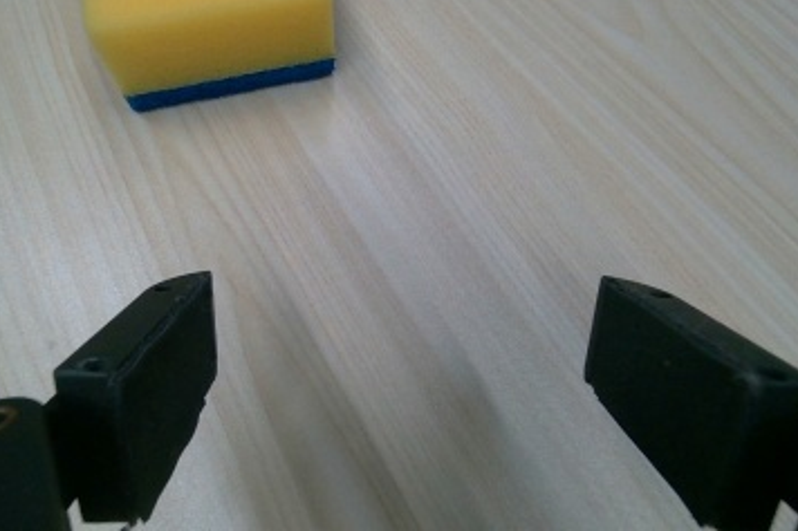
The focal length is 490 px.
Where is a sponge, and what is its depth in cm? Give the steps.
Pixel: (191, 45)
Edge pixels: (99, 52), (332, 52)
Apparent size = 332 - 99 = 233 px
Real size ≈ 6.8 cm
Depth = focal length × real size / apparent size = 490 × 6.8 / 233 = 14.3 cm
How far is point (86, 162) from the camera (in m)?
0.154
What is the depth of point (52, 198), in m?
0.149
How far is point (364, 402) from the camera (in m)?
0.129
